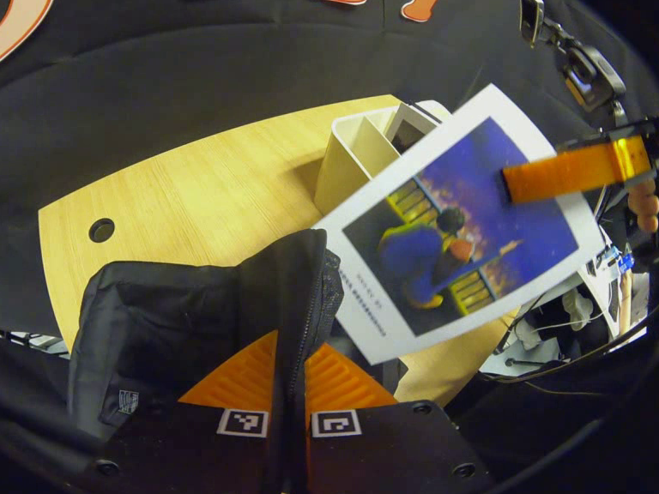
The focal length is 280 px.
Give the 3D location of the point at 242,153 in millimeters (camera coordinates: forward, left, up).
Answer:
(578, 197, 248)

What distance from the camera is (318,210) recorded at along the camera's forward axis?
21.68 inches

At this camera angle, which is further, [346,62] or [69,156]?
[346,62]

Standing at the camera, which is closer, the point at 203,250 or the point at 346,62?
the point at 203,250

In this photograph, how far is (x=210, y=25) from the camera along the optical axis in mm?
270

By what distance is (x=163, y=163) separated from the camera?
509mm

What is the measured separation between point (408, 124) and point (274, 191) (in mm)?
308

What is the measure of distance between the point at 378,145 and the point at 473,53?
78.0 centimetres

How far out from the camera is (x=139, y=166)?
48.8 cm

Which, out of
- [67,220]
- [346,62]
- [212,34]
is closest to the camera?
[212,34]

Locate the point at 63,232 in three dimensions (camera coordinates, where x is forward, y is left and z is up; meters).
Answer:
(0.368, 0.541, 0.021)

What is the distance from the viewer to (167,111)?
1.341 ft

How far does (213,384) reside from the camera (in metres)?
0.085

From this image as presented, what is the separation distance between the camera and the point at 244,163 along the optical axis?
22.19 inches

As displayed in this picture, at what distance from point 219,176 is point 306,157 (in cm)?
21.5

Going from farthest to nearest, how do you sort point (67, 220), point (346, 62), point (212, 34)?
point (346, 62)
point (67, 220)
point (212, 34)

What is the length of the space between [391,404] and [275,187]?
1.751ft

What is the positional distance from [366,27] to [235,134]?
1.537 ft

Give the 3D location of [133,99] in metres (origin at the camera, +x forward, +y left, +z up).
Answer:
(0.324, 0.334, 0.295)

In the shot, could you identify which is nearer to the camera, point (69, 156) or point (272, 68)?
point (69, 156)

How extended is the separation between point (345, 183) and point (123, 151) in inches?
18.46

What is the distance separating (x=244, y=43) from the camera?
350mm

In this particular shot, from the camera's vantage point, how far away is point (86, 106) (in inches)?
10.35
